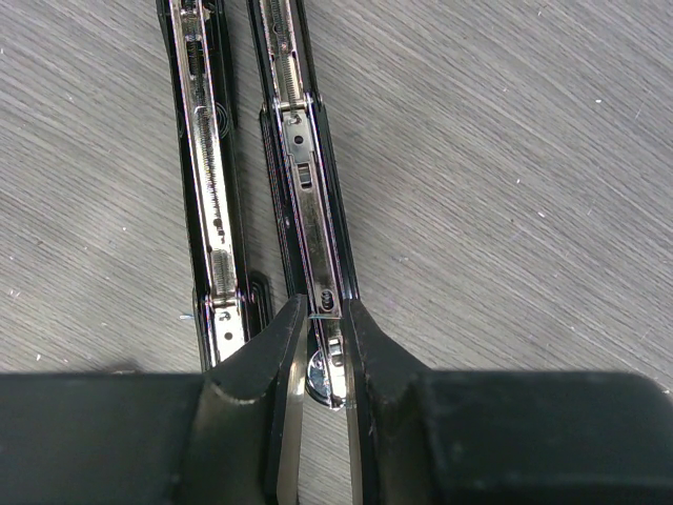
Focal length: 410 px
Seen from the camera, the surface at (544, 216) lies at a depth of 8 in.
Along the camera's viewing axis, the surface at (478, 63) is 8 in out.
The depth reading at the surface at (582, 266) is 9 in.
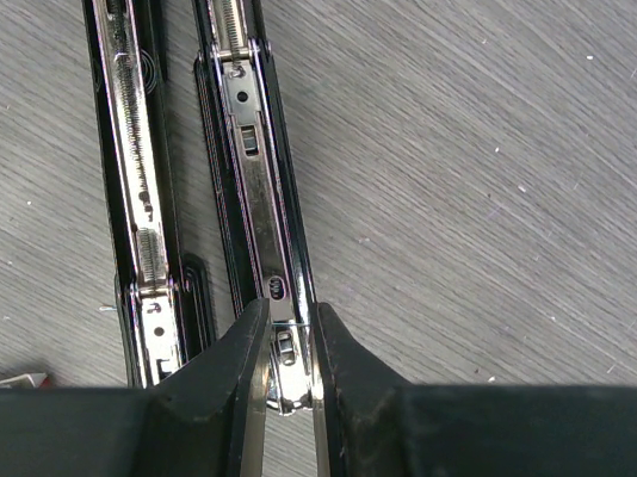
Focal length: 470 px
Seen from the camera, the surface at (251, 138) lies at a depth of 7 in.
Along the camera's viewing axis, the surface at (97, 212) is 7 in out.
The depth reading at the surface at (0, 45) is 7 in.
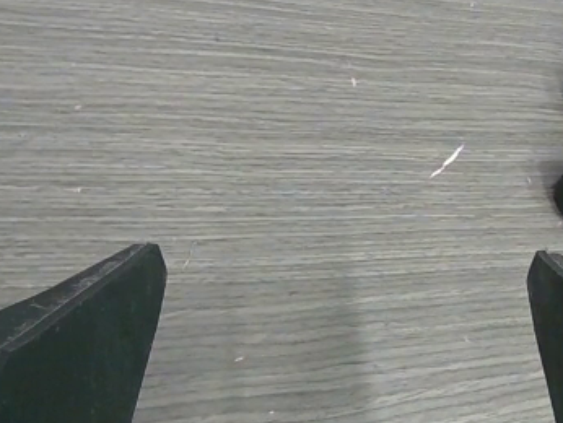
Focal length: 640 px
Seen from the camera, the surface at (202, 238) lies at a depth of 10 in.
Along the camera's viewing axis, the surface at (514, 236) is 11 in out.
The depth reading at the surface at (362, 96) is 11 in.
